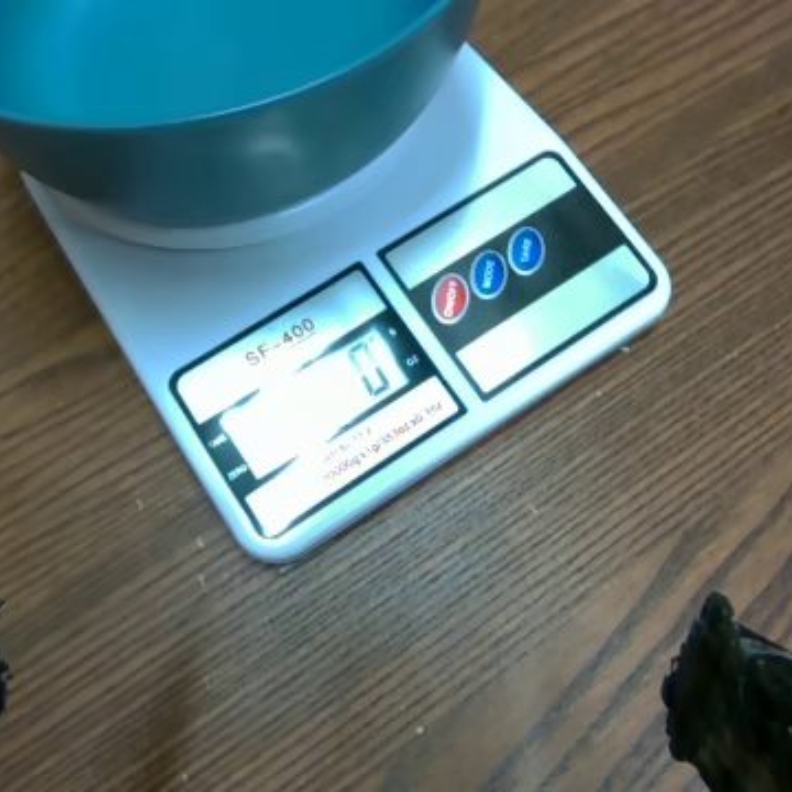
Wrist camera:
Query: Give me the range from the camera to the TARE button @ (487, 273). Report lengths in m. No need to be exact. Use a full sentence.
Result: As far as I can tell, the TARE button @ (487, 273) is 0.22 m from the camera.
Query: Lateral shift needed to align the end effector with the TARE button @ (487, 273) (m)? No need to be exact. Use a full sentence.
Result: Centering the tool tip on the TARE button @ (487, 273) calls for a sideways translation of 0.04 m to the right.
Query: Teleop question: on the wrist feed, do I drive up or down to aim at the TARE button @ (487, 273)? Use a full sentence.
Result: To point right at the TARE button @ (487, 273), the image-frame shift for the gripper is up.
